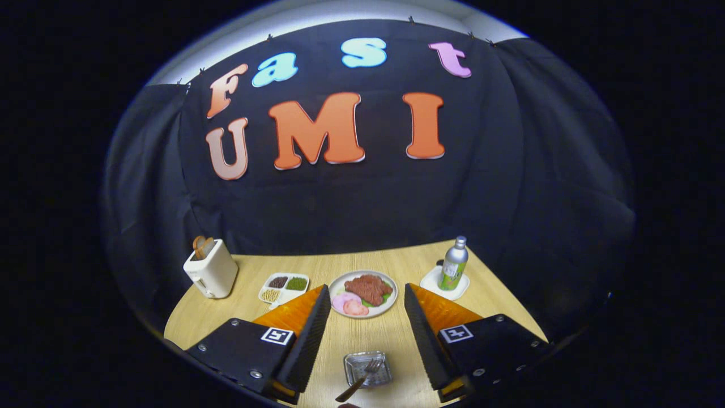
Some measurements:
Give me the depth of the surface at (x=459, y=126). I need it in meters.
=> 0.567 meters
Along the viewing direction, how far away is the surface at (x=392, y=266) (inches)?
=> 26.1 inches
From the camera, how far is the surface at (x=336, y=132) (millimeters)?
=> 598 millimeters
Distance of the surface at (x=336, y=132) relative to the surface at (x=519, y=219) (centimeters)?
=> 96.3 centimeters
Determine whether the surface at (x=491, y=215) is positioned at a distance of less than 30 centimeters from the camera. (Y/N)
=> N
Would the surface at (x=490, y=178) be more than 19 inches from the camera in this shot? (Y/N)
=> Y
